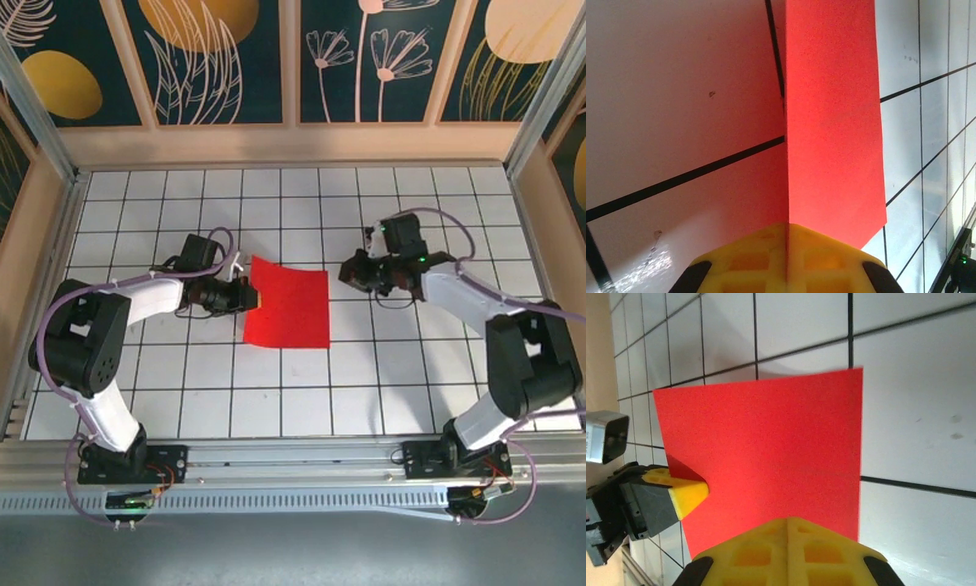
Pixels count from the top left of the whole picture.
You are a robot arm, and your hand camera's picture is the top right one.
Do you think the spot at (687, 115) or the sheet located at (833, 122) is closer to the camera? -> The spot at (687, 115)
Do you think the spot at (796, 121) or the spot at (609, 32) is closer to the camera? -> The spot at (609, 32)
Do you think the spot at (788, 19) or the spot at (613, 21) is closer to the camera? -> The spot at (613, 21)
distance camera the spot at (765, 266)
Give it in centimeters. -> 7.0 cm
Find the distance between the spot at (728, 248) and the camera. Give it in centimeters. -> 7.1 cm
